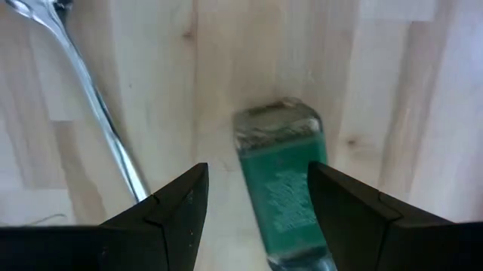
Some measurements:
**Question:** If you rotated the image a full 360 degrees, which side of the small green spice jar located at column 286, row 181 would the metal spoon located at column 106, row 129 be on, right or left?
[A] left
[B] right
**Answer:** [A]

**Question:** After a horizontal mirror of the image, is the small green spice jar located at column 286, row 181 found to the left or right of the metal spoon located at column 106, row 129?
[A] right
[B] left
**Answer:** [B]

